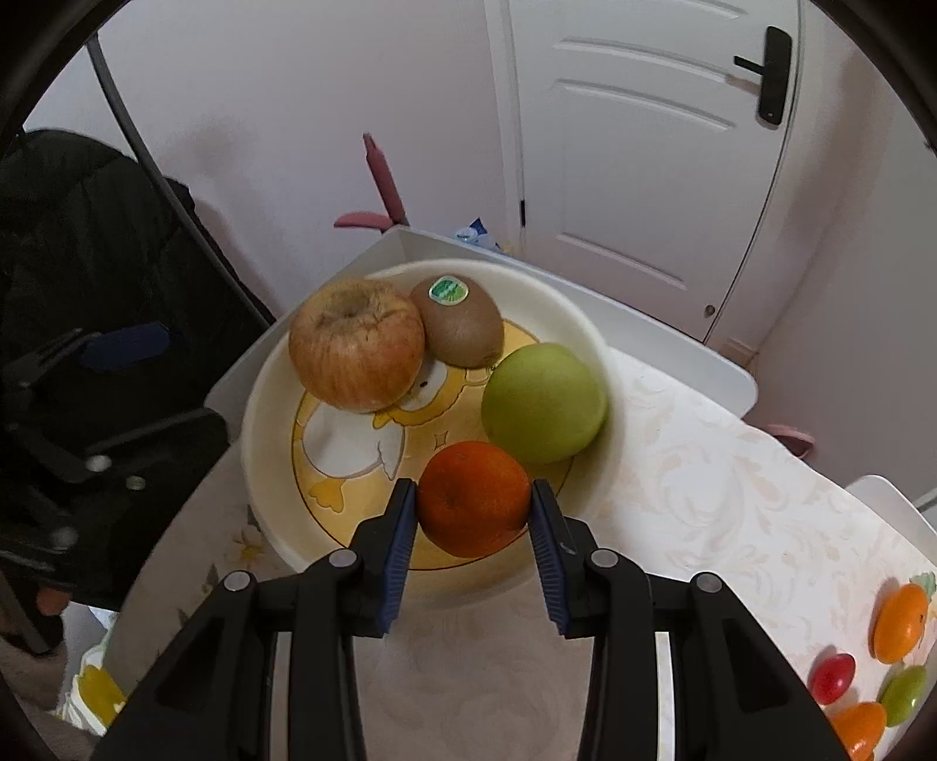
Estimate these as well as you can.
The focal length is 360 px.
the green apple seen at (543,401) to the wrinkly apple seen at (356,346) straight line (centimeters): 8.3
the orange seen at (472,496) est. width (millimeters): 36
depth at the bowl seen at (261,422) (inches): 7.0
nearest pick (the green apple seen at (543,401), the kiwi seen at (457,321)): green apple
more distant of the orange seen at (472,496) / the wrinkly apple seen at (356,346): wrinkly apple
